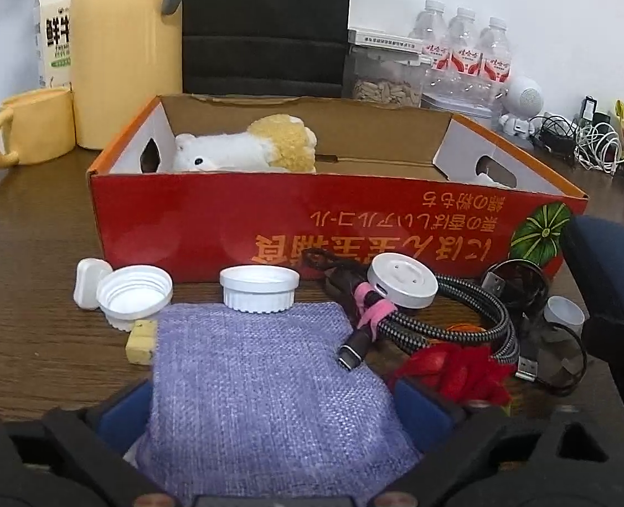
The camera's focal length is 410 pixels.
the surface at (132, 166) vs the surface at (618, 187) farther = surface at (618, 187)
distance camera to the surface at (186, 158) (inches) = 12.4
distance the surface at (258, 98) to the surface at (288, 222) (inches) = 9.0
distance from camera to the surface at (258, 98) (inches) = 15.6
